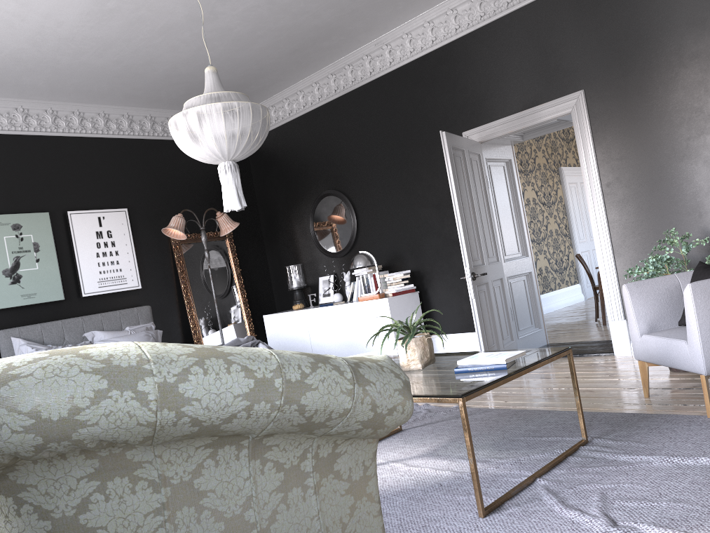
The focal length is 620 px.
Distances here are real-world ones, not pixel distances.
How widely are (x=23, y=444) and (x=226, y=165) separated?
12.6ft

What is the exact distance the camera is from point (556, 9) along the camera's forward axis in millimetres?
5976

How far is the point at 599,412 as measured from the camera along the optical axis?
411 cm

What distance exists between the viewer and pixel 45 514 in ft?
4.28

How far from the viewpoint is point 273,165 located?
9.21 m

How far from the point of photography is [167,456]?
1402 mm

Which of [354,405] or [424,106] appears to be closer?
[354,405]

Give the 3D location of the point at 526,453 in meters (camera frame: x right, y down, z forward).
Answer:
(0.98, 1.07, 3.54)

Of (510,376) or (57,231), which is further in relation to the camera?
(57,231)

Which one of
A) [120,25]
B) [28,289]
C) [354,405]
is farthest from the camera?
[28,289]

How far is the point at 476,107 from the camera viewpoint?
22.0 feet

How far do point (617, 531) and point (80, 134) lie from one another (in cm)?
749

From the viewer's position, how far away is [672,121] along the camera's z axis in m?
5.37

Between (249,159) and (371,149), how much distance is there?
2554 millimetres

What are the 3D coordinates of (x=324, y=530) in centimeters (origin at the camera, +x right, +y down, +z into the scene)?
(-8, 72, 169)

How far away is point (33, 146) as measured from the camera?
7.41 meters

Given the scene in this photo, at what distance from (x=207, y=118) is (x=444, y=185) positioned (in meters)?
3.33

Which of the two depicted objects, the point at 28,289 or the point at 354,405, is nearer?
the point at 354,405

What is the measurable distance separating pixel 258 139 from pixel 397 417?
11.6 ft

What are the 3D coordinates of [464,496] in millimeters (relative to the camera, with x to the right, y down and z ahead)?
(540, 1138, 3049)

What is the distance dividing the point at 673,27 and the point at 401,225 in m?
3.49

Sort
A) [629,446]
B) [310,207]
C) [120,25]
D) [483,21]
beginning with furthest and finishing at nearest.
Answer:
[310,207] → [483,21] → [120,25] → [629,446]

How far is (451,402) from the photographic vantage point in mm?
2816
